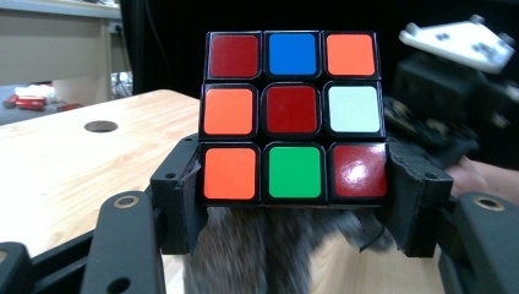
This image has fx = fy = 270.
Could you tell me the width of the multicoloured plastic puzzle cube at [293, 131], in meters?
About 0.062 meters
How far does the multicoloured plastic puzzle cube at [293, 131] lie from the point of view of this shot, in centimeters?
About 9.0 centimeters
